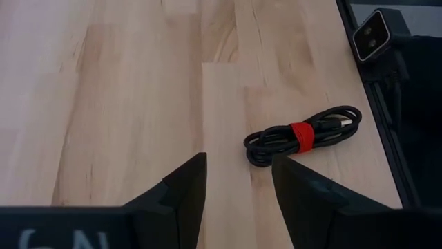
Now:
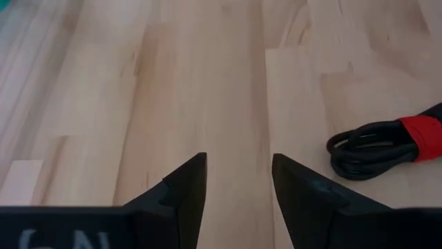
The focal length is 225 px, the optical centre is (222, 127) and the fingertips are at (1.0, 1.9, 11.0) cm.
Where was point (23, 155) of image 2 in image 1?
out of view
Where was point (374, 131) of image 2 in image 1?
[275, 132]
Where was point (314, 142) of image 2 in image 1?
[235, 140]
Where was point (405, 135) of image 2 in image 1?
[293, 135]
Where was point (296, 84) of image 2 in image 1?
[225, 94]
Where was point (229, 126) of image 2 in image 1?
[169, 126]
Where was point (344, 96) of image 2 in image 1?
[259, 105]
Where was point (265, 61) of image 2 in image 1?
[202, 72]
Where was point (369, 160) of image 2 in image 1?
[270, 152]
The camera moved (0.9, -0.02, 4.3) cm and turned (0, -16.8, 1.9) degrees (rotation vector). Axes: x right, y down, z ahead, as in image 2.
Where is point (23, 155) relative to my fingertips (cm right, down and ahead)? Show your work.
Same point in image 1: out of view, so can't triangulate
Depth by eye ≈ 23.7 cm
Right of the camera ≈ -21.3 cm
Down from the camera ≈ 3.0 cm
From the fingertips = (right, down, depth) − fingertips = (-21.3, 3.0, 23.7) − (1.0, 1.9, 11.0) = (-22.3, 1.1, 12.7) cm
Between the fingers? no
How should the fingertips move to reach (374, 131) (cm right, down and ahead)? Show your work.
Same point in image 1: (275, 132)
Lens distortion: small
With the camera's turn undone = (275, 132) rotated by (0, 16.8, -1.9) degrees = (352, 129)
Disparity in x = 352 − 374 = -22 px
Pixels from centre = 352 − 222 = 130 px
Depth = (focal length × move right − pixels from centre × move ahead) ÷ disparity = (225 × 0.9 − 130 × 4.3) ÷ (-22) = (202.5 − 559) ÷ (-22) = -356.5 ÷ (-22) = 16.2 cm
Right of the camera ≈ 11.1 cm
Down from the camera ≈ 0.3 cm
From the fingertips = (right, down, depth) − fingertips = (11.1, 0.3, 16.2) − (1.0, 1.9, 11.0) = (10.1, -1.6, 5.2) cm
Between the fingers? no
